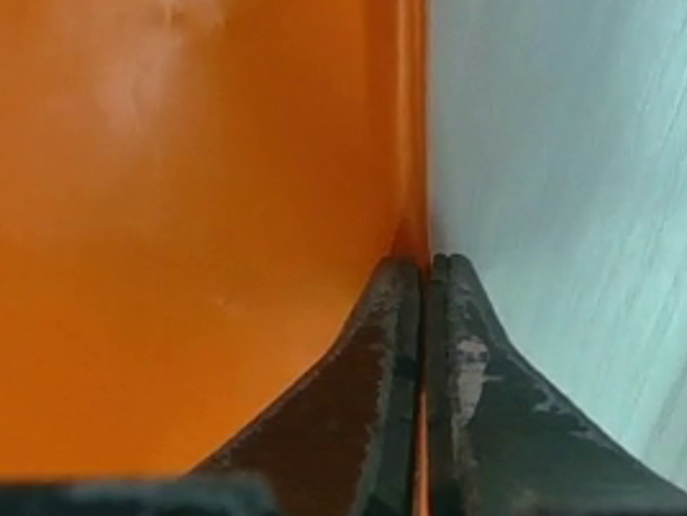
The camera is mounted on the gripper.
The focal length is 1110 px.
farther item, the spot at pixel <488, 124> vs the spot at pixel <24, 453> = spot at pixel <24, 453>
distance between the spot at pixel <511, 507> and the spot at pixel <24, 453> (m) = 0.128
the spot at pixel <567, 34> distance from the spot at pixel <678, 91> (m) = 0.016
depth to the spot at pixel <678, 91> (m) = 0.135
